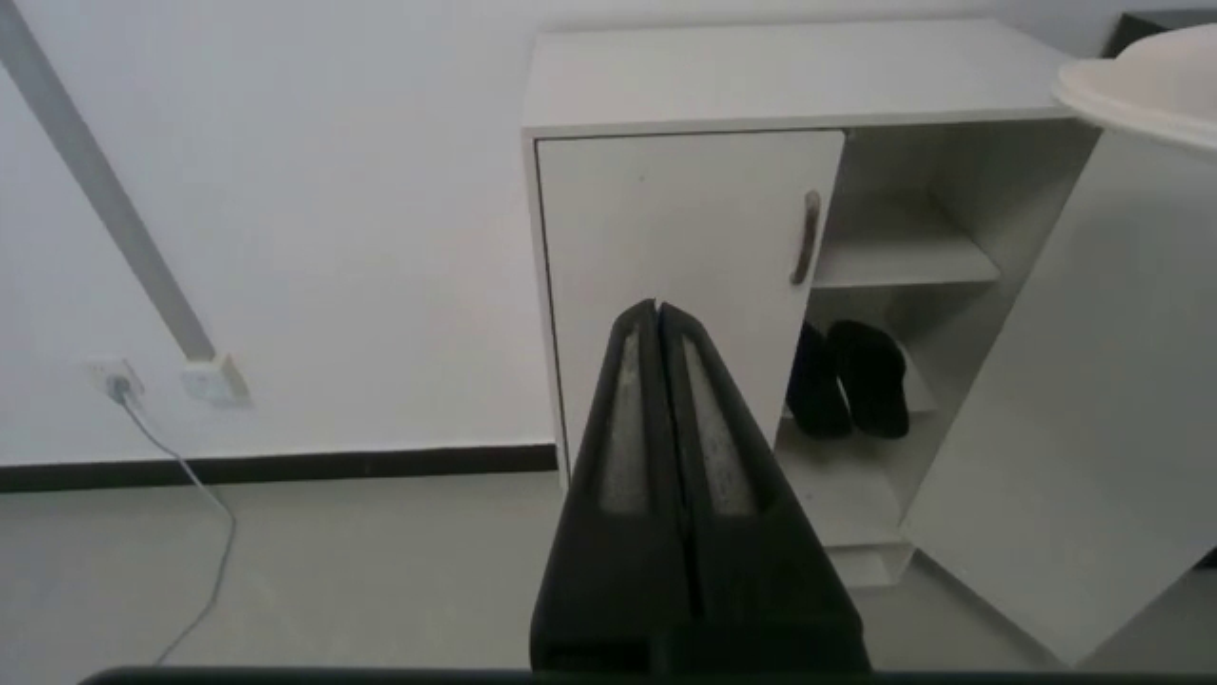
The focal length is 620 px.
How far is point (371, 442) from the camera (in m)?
1.28
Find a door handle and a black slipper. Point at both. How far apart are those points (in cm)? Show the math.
Door handle: pixel (812, 196), depth ≈ 59.3 cm
Black slipper: pixel (864, 349), depth ≈ 97.5 cm
Gap across the image ≈ 25.6 cm
Depth gap = 97.5 - 59.3 = 38.2 cm
Distance = √(gap across the image² + depth gap²) = √(25.6² + 38.2²) = 46.0 cm
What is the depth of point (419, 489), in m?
1.31
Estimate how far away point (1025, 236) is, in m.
0.73
